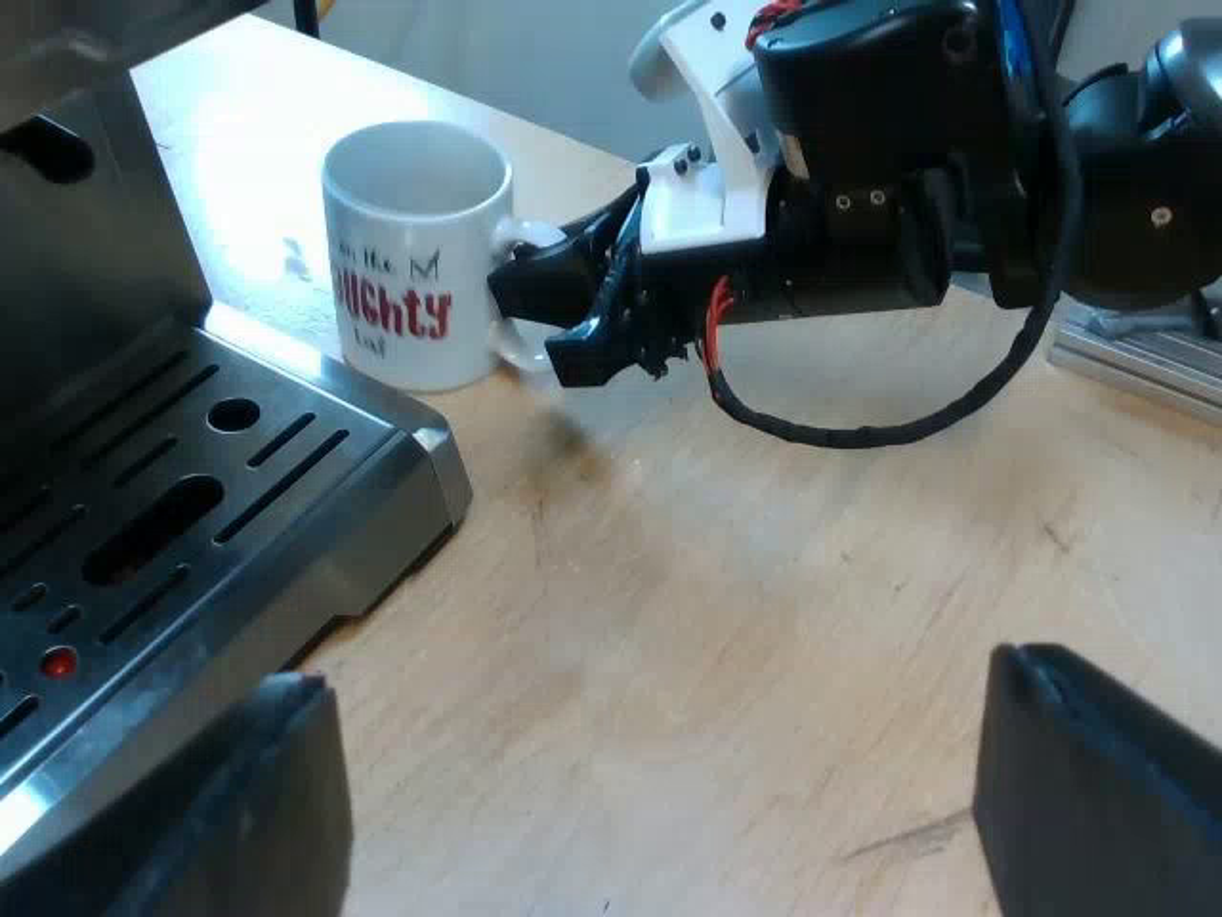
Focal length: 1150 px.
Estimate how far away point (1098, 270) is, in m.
0.366
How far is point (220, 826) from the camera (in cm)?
8.8
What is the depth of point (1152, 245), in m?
0.353
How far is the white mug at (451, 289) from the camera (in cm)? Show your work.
Physical size ≈ 11.5 cm
Opposite edges: (433, 123), (462, 384)
Size in the image = √((462 − 433)² + (384 − 123)²) = 263 px
Distance from the camera = focal length × physical size ÷ size in the image = 1150 × 11.5 ÷ 263 = 50.3 cm
